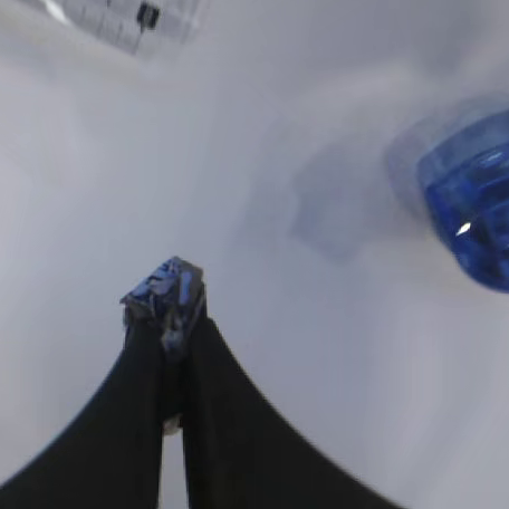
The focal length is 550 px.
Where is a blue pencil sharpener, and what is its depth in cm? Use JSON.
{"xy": [478, 193], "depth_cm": 14.7}
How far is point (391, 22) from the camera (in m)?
0.143
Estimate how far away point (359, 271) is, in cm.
17.7
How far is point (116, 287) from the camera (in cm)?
18.8
